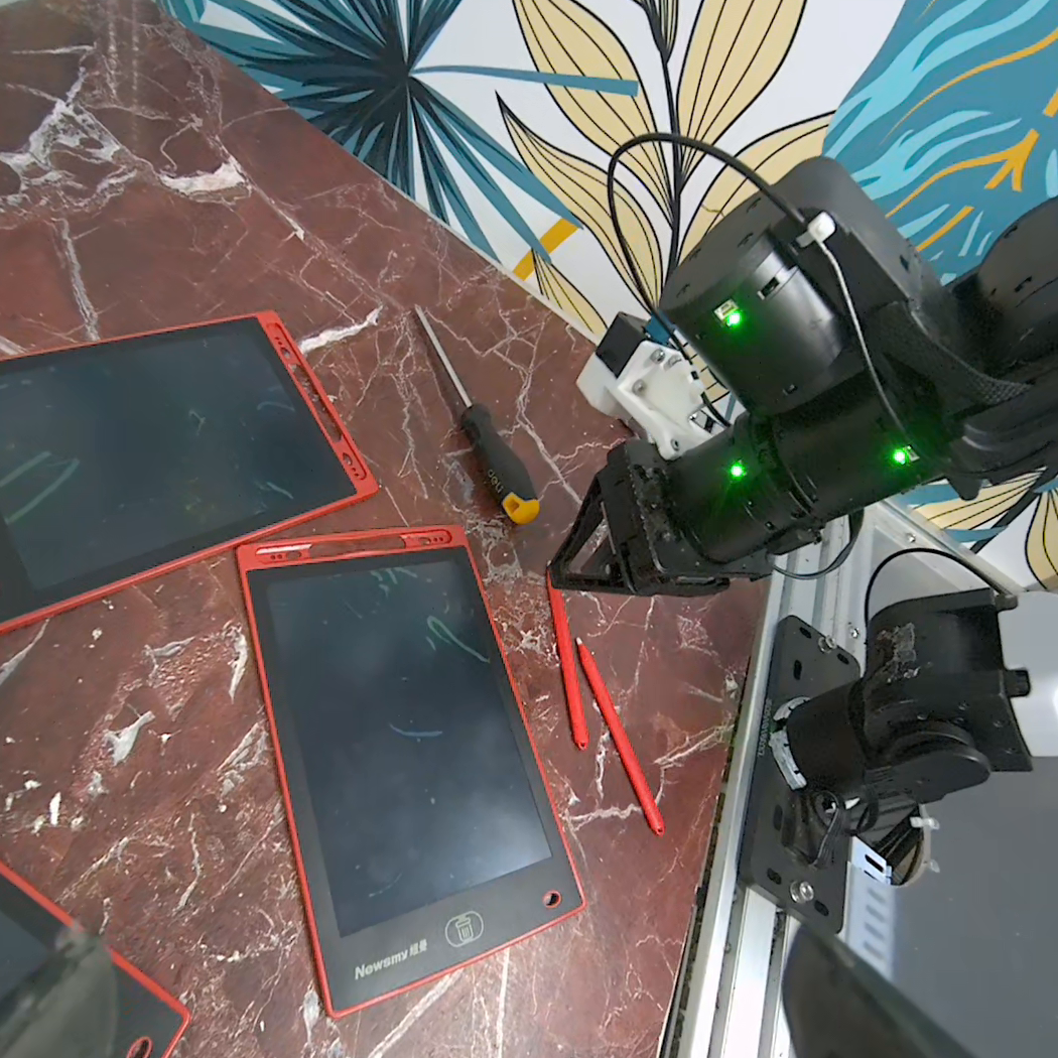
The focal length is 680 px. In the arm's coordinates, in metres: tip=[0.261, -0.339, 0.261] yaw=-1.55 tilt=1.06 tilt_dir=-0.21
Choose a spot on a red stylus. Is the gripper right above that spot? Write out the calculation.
Red stylus: at (601, 692)
Where the gripper would land: (234, 990)
Gap right in the image ≈ 0.201 m
Gap up in the image ≈ 0.153 m
Image right, in the arm's axes = (cos(yaw), sin(yaw)) = (cos(-1.55), sin(-1.55)) = (0.021, -1.000)
Image up, in the arm's axes = (-sin(yaw), cos(yaw)) = (1.000, 0.021)
Move = gap right × image right + gap up × image up = 0.201 × (0.021, -1.000) + 0.153 × (1.000, 0.021) = (0.157, -0.198) m
Target = tip + move = (0.261, -0.339) + (0.157, -0.198) = (0.418, -0.537) m
Length of the move = √(0.157² + (-0.198)²) = 0.253 m
Lined up (within 0.02 m)? 0.253 ≥ 0.02, so no
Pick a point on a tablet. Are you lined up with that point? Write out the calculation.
Tablet: at (97, 461)
Where the gripper would land: (234, 990)
Gap right in the image ≈ -0.108 m
Gap up in the image ≈ 0.232 m
Image right, in the arm's axes = (cos(yaw), sin(yaw)) = (cos(-1.55), sin(-1.55)) = (0.021, -1.000)
Image up, in the arm's axes = (-sin(yaw), cos(yaw)) = (1.000, 0.021)
Move = gap right × image right + gap up × image up = -0.108 × (0.021, -1.000) + 0.232 × (1.000, 0.021) = (0.230, 0.113) m
Target = tip + move = (0.261, -0.339) + (0.230, 0.113) = (0.491, -0.226) m
Length of the move = √(0.230² + 0.113²) = 0.256 m
Lined up (within 0.02 m)? 0.256 ≥ 0.02, so no
